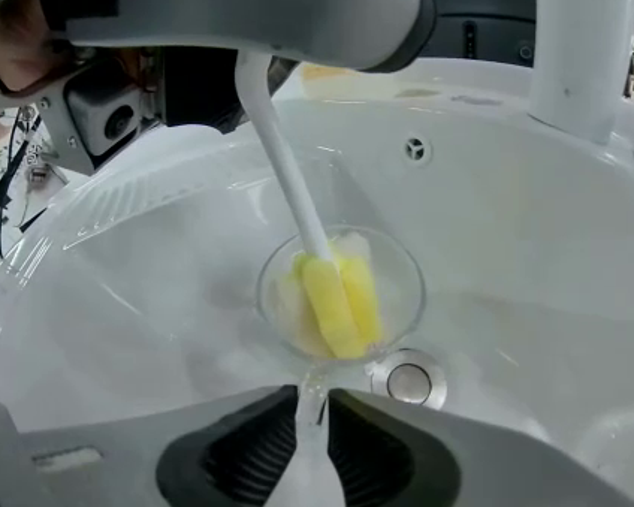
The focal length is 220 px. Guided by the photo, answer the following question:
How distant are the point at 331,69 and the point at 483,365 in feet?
0.96

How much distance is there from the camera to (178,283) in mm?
193

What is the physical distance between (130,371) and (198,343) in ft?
0.24

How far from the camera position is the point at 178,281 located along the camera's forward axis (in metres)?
0.19

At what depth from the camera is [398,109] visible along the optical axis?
0.525ft

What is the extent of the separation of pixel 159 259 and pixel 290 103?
249 millimetres

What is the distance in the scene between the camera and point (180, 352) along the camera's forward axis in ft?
0.55

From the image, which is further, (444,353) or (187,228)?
(187,228)

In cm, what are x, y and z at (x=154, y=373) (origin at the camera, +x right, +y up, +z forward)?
(-14.2, -10.2, 15.4)

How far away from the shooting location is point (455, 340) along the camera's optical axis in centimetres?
15.1

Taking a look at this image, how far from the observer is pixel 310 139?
0.26 m

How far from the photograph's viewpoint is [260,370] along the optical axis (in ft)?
0.55

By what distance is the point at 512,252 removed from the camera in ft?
0.39

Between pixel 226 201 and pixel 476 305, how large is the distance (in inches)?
9.64

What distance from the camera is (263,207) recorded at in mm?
225

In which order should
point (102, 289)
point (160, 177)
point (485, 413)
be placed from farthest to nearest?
point (160, 177)
point (102, 289)
point (485, 413)

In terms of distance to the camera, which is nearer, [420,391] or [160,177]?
[420,391]

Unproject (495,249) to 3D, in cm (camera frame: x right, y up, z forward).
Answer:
(11.7, 0.5, 12.8)

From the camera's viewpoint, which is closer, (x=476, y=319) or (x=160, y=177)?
(x=476, y=319)

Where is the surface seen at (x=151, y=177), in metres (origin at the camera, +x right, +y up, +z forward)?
(-0.218, 0.107, 0.256)

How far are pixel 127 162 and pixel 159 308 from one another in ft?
0.85

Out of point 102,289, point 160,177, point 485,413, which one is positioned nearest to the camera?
point 485,413
